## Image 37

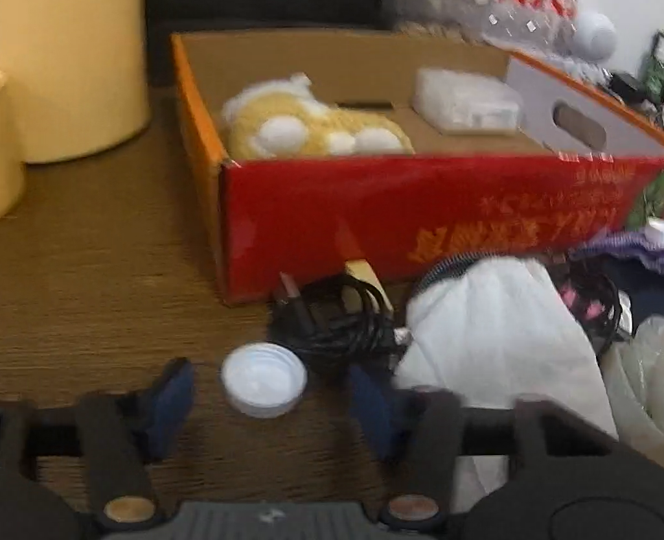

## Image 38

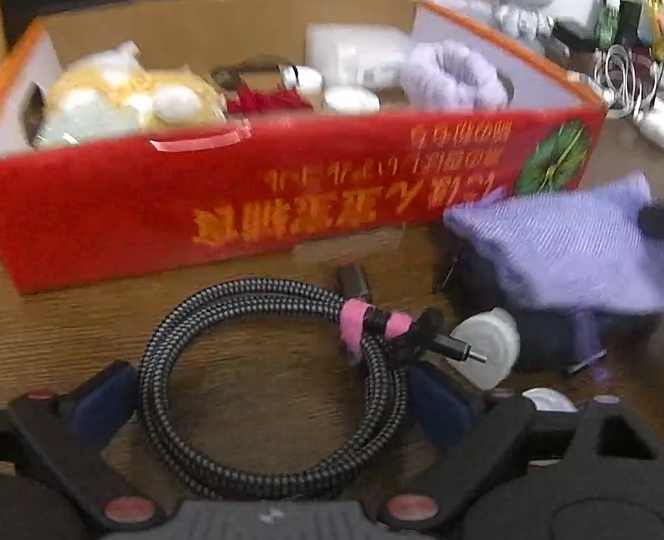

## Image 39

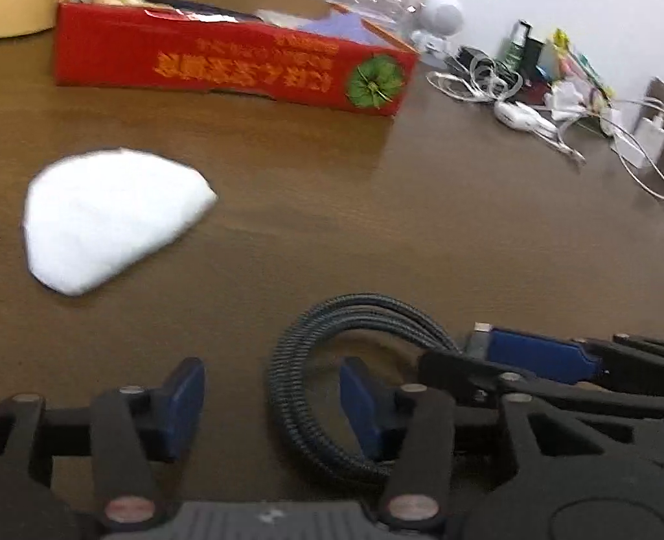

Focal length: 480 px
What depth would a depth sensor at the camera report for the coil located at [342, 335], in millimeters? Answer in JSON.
{"answer_mm": 211}
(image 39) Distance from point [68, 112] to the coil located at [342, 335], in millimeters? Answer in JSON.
{"answer_mm": 254}
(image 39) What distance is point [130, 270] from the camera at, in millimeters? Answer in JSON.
{"answer_mm": 206}
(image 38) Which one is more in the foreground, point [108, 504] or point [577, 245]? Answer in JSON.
{"answer": "point [108, 504]"}
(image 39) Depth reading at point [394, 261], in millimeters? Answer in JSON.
{"answer_mm": 275}
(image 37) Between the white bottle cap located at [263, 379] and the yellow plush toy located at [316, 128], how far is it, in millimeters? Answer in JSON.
{"answer_mm": 140}
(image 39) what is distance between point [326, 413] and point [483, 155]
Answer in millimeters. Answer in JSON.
{"answer_mm": 366}
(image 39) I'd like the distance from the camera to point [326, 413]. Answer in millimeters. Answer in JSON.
{"answer_mm": 181}
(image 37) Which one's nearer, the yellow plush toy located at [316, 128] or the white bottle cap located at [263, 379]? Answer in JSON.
{"answer": "white bottle cap"}
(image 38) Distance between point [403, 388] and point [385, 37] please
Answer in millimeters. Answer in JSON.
{"answer_mm": 313}
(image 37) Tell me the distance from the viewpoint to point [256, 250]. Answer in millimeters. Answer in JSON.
{"answer_mm": 191}
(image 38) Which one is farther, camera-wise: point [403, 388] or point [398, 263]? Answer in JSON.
{"answer": "point [398, 263]"}
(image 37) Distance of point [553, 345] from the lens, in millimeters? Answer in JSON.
{"answer_mm": 160}
